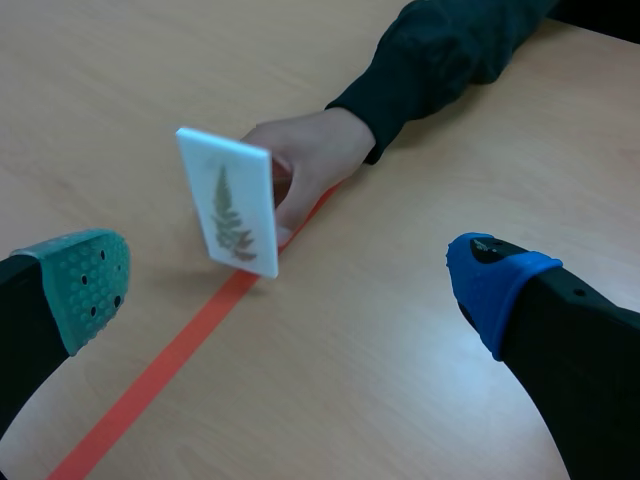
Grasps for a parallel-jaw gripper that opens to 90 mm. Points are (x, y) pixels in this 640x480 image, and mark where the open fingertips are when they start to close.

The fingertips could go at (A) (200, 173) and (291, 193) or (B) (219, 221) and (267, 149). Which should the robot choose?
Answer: B

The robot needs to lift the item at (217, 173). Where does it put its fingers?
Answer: [[167, 173], [292, 198]]

